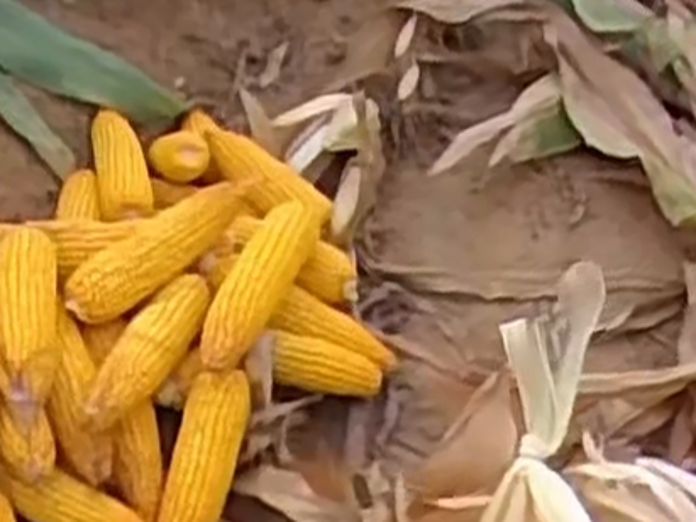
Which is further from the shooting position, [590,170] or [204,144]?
[590,170]

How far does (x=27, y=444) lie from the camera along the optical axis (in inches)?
42.20

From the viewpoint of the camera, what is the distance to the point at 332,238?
1.290 m

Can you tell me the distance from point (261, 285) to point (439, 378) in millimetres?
203

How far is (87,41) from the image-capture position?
141.4 centimetres

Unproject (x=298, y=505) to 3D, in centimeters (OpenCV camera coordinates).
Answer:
(-4.2, 21.1, 112.5)

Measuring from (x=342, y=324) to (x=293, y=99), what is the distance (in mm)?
320

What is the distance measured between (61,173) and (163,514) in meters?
0.449

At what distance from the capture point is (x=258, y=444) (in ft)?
3.844

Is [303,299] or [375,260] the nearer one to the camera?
[303,299]

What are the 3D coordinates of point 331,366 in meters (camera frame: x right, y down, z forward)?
(-0.016, 0.101, 1.238)

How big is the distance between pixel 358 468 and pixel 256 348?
0.467 feet

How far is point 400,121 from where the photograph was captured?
155.0 centimetres

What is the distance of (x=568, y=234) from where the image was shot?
1.480 metres

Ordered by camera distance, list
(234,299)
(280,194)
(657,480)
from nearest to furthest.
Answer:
(657,480) < (234,299) < (280,194)

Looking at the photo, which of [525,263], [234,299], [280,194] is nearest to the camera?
[234,299]

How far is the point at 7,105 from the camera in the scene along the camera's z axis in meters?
1.314

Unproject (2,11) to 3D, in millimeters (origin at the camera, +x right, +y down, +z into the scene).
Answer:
(-371, -268, 1390)

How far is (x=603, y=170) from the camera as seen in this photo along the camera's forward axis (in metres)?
1.500

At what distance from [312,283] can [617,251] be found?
1.255 feet

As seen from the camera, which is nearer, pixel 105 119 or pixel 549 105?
pixel 105 119

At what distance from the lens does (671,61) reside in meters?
1.502

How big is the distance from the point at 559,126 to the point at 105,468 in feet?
2.262
